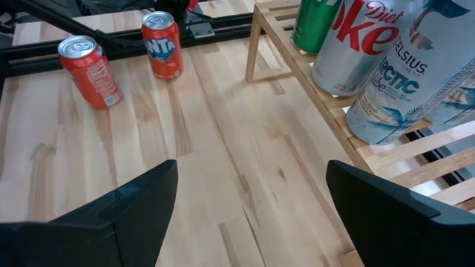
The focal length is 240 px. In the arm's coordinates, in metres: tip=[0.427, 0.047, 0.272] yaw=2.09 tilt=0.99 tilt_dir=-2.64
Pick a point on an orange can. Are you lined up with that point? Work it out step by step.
Orange can: pixel (160, 32)
Going straight down, the gripper lands at: (240, 260)
Error right in the image ≈ -0.138 m
Error up in the image ≈ 0.332 m
Image right, in the arm's axes = (cos(yaw), sin(yaw)) = (cos(2.09), sin(2.09)) = (-0.496, 0.868)
Image up, in the arm's axes = (-sin(yaw), cos(yaw)) = (-0.868, -0.496)
Move = error right × image right + error up × image up = -0.138 × (-0.496, 0.868) + 0.332 × (-0.868, -0.496) = (-0.220, -0.284) m
Target = tip + move = (0.427, 0.047) + (-0.220, -0.284) = (0.207, -0.237) m
Distance to move = √((-0.220)² + (-0.284)²) = 0.359 m
Lined up (within 0.02 m)? 0.359 ≥ 0.02, so no
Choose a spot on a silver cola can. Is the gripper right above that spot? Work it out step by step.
Silver cola can: pixel (369, 21)
Going straight down, the gripper lands at: (240, 260)
Error right in the image ≈ 0.105 m
Error up in the image ≈ 0.148 m
Image right, in the arm's axes = (cos(yaw), sin(yaw)) = (cos(2.09), sin(2.09)) = (-0.496, 0.868)
Image up, in the arm's axes = (-sin(yaw), cos(yaw)) = (-0.868, -0.496)
Move = error right × image right + error up × image up = 0.105 × (-0.496, 0.868) + 0.148 × (-0.868, -0.496) = (-0.181, 0.018) m
Target = tip + move = (0.427, 0.047) + (-0.181, 0.018) = (0.246, 0.065) m
Distance to move = √((-0.181)² + 0.018²) = 0.182 m
Lined up (within 0.02 m)? 0.182 ≥ 0.02, so no
